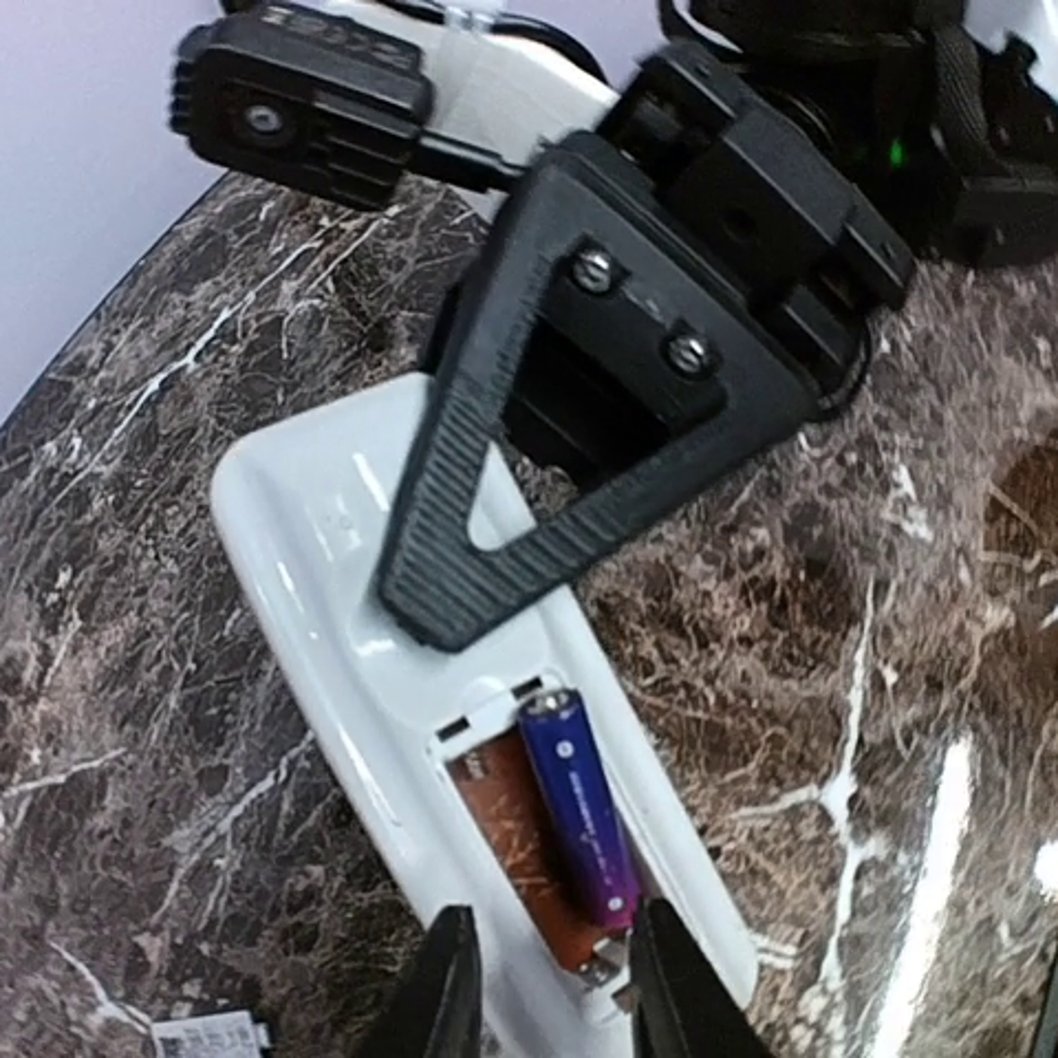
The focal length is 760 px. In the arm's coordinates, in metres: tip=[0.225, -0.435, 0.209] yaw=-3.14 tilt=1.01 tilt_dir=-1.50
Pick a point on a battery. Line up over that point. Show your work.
Battery: pixel (554, 726)
Spot straight below the gripper: (569, 939)
Gap right in the picture ≈ 0.000 m
Gap up in the picture ≈ 0.030 m
Picture right, in the arm's axes = (cos(yaw), sin(yaw)) = (cos(-3.14), sin(-3.14)) = (-1.000, -0.002)
Picture up, in the arm's axes = (-sin(yaw), cos(yaw)) = (0.002, -1.000)
Move = gap right × picture right + gap up × picture up = 0.000 × (-1.000, -0.002) + 0.030 × (0.002, -1.000) = (0.000, -0.030) m
Target = tip + move = (0.225, -0.435) + (0.000, -0.030) = (0.225, -0.465) m
Length of the move = √(0.000² + (-0.030)²) = 0.030 m
Lined up before the move (within 0.02 m)? 0.030 ≥ 0.02, so no
